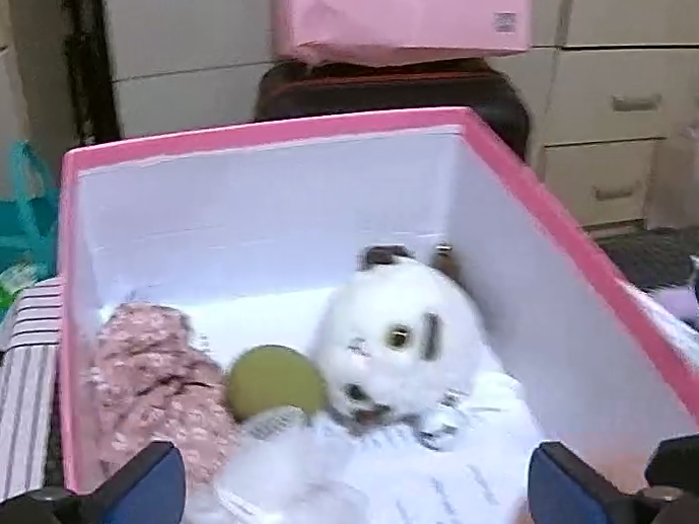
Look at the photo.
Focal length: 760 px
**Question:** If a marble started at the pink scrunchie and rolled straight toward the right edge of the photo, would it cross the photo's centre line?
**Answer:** Yes.

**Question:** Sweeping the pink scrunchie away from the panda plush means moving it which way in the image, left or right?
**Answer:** Left.

